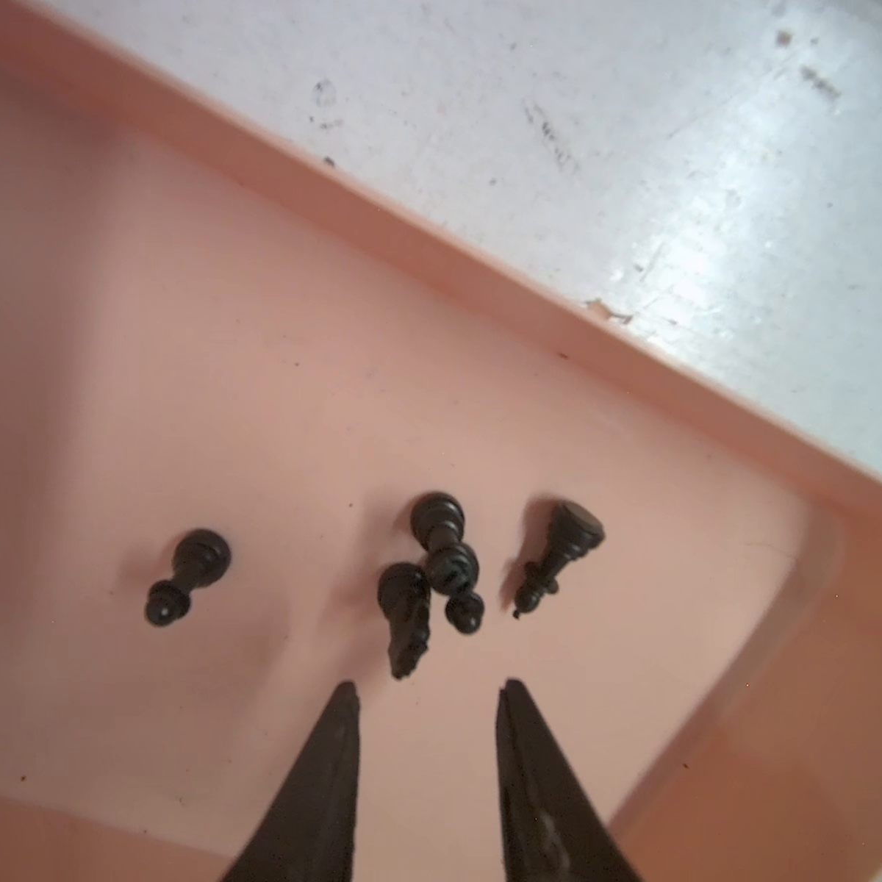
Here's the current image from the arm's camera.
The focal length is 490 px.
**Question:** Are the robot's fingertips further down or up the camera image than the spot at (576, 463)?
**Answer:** In the camera image, the robot's fingertips appear further down.

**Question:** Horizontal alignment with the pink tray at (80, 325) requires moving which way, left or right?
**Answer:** I'm going with left.

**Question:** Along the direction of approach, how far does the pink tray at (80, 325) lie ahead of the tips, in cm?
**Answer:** Estimated 3.9 cm.

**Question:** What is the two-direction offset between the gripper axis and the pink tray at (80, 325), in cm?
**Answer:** Move 6.9 cm to the left and 6.1 cm up.

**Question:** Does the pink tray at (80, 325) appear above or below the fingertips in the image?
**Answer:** The pink tray at (80, 325) appears above the fingertips in the image.

